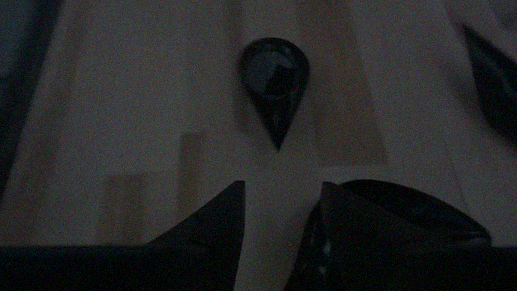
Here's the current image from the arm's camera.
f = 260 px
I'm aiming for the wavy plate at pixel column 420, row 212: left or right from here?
Right, judging by the image.
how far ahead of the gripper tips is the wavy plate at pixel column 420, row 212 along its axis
That'd be 1.0 centimeters.
